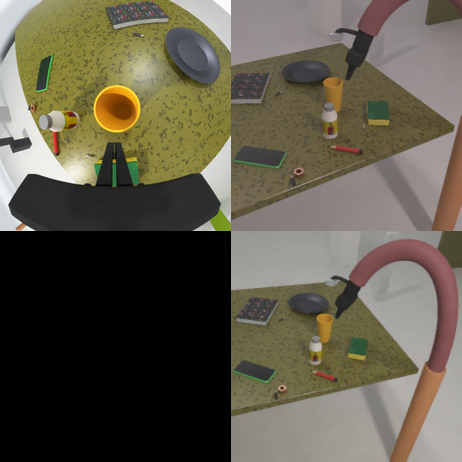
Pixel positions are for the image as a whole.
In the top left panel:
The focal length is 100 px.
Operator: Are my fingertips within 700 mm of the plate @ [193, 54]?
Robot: yep
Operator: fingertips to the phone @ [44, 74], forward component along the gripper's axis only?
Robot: 22.5 cm
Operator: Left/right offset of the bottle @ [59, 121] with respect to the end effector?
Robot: left 11.5 cm
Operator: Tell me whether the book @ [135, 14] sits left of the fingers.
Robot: nope
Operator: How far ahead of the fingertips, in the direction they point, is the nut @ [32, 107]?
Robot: 19.7 cm
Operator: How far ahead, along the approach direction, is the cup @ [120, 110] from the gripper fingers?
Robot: 13.3 cm
